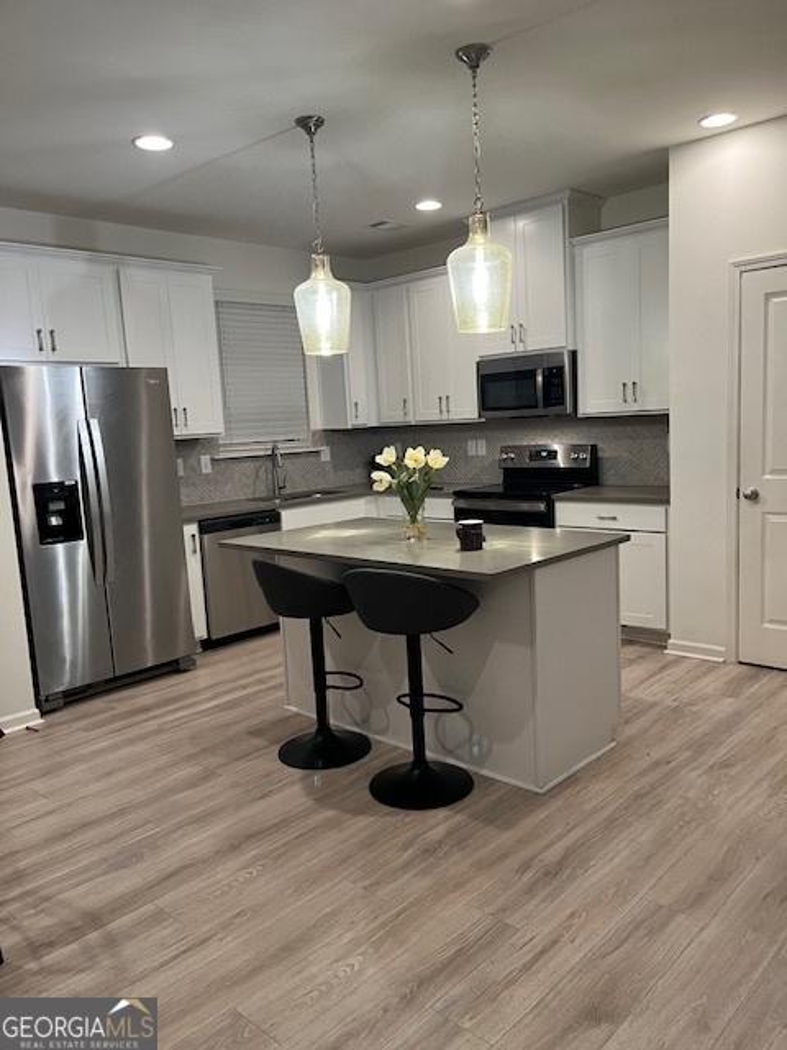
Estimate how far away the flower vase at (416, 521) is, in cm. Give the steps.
Edge pixels: (415, 508), (418, 541)
Actual size ≈ 14.2 cm
Size in pixels = √((418 - 415)² + (541 - 508)²) = 33 px
Focal length ≈ 790 px
Depth = focal length × actual size / size in pixels = 790 × 14.2 / 33 = 339.9 cm
